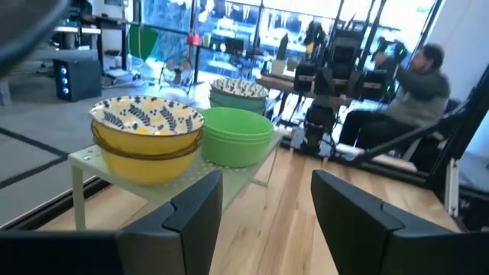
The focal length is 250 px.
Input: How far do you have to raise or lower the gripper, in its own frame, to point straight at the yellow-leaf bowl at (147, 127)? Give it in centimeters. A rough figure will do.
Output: Down 4 cm.
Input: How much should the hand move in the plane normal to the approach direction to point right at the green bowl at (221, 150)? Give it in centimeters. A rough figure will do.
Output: Left 4 cm; down 8 cm.
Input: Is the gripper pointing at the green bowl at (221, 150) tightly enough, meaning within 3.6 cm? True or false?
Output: False.
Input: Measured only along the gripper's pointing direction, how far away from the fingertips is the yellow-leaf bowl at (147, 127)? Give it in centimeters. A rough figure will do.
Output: Roughly 22 cm.
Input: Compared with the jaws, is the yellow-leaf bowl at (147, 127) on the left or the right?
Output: Left.
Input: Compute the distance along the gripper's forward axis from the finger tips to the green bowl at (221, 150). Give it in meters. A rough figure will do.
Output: Roughly 0.22 m.
